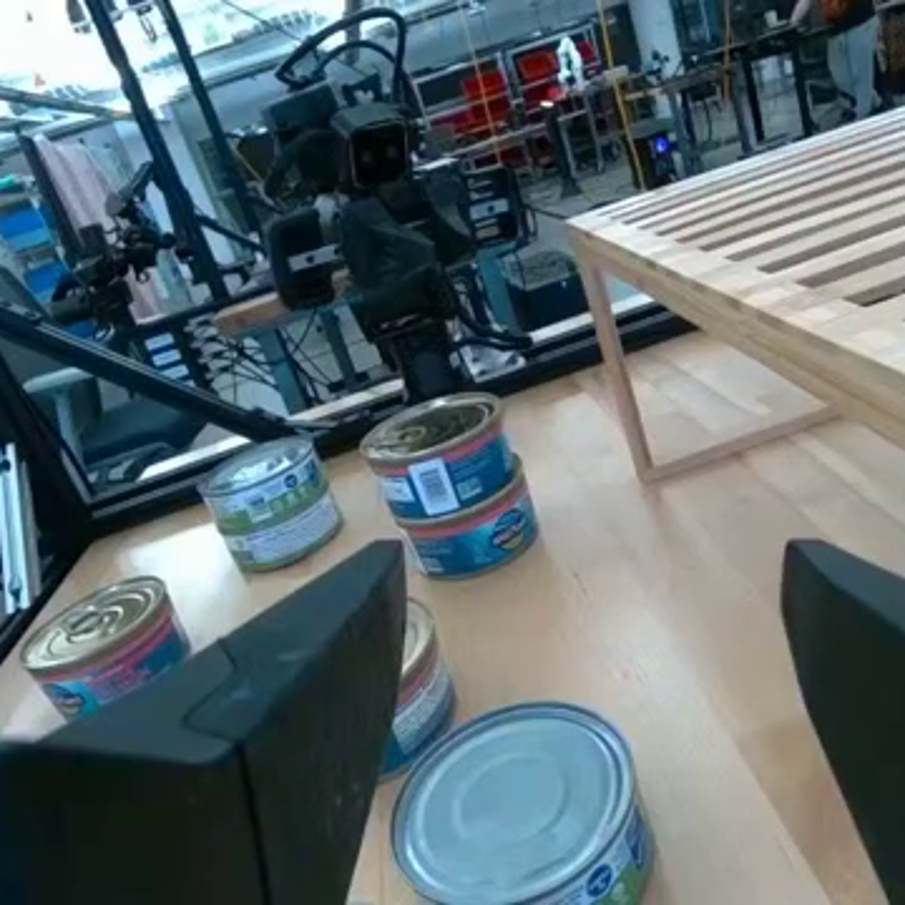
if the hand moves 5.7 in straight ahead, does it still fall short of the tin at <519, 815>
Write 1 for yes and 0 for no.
0
